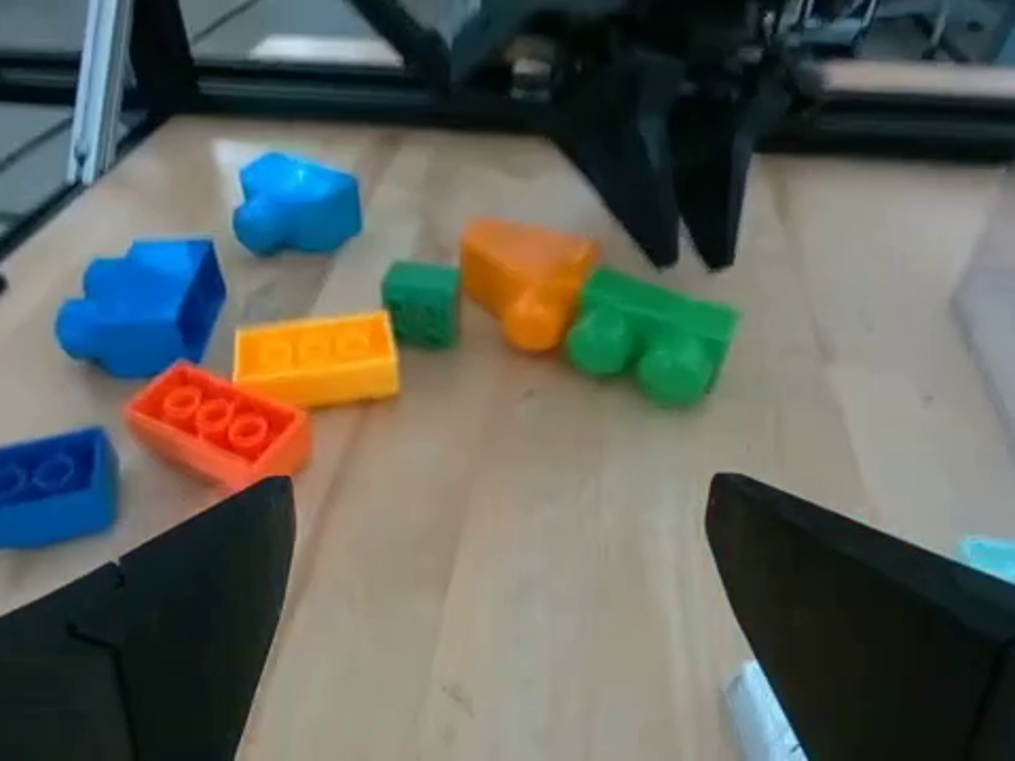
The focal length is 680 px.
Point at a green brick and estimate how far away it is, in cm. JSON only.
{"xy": [421, 286], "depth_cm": 29.1}
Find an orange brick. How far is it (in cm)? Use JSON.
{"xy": [529, 263], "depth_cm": 30.0}
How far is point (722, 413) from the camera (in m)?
0.28
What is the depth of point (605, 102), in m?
0.26
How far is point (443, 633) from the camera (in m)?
0.21
